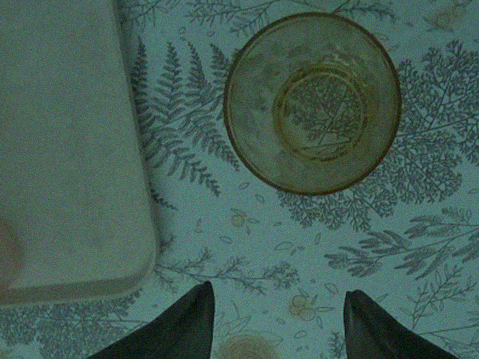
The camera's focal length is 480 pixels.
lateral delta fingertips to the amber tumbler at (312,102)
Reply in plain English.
Roughly 0.017 m to the right for the amber tumbler at (312,102).

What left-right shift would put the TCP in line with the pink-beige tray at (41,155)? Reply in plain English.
0.150 m to the left to line up with the pink-beige tray at (41,155).

